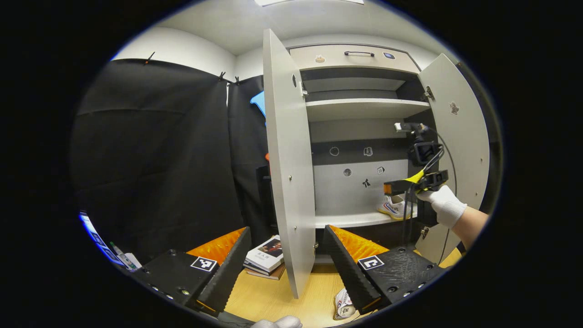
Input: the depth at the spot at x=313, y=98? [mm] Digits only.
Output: 612
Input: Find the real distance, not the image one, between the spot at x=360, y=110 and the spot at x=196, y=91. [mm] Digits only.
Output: 960
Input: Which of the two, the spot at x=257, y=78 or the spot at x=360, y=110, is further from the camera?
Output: spot at x=257, y=78
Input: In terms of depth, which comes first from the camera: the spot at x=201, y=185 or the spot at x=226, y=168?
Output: spot at x=201, y=185
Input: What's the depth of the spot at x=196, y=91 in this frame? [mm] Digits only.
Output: 690
